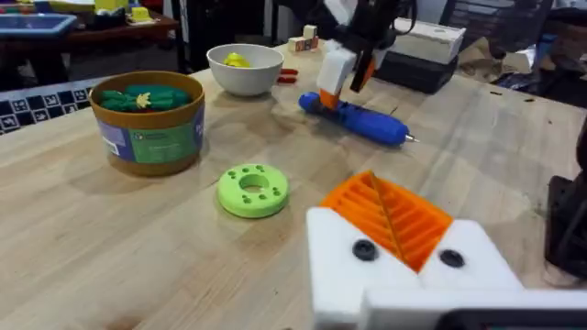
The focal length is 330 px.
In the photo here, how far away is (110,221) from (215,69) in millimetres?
352

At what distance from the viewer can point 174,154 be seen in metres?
0.43

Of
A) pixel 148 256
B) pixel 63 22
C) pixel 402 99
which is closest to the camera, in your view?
pixel 148 256

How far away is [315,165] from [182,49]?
230.7 centimetres

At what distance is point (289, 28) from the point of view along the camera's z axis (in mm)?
2534

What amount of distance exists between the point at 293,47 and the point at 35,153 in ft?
2.21

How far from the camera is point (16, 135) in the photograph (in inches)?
19.76

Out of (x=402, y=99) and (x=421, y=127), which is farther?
(x=402, y=99)

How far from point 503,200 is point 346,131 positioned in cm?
25.9

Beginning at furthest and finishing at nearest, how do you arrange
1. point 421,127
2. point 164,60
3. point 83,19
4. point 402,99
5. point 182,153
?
point 164,60 > point 83,19 > point 402,99 > point 421,127 > point 182,153

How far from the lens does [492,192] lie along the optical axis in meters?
0.48

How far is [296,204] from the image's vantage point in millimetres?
424

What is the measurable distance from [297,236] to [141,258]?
6.51 inches

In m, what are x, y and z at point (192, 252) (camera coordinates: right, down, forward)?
(-0.104, 0.088, 0.351)

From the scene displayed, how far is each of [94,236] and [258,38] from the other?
7.696 ft

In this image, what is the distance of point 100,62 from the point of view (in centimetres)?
309.9

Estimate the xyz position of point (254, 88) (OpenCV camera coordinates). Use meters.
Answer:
(-0.070, -0.153, 0.639)

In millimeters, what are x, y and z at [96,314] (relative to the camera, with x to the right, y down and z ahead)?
(-168, 127, 289)

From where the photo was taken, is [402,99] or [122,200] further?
[402,99]

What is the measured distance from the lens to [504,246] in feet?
1.30

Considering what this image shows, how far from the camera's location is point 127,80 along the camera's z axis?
0.47 metres

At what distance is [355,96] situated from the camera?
71.6 cm
